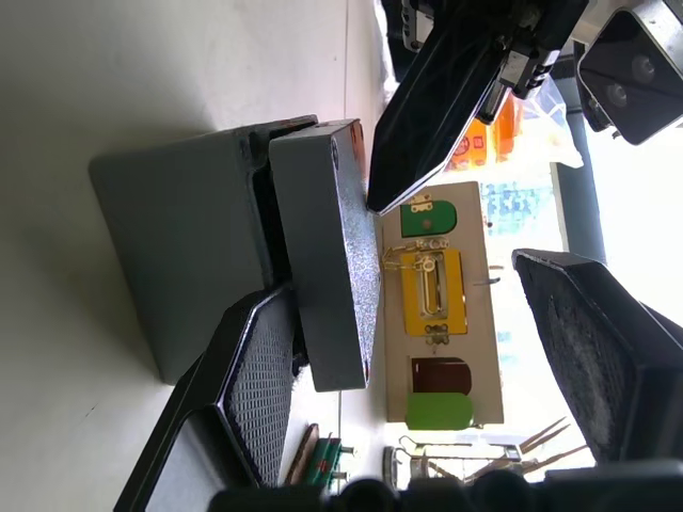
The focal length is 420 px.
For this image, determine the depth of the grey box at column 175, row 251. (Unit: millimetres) 102 mm.
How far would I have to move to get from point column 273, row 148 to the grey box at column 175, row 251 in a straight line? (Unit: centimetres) 4 cm.
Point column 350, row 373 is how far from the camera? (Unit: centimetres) 11 cm.
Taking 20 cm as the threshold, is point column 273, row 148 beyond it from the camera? No.
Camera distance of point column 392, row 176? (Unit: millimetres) 137 mm.
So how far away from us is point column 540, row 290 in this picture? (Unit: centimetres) 9 cm.
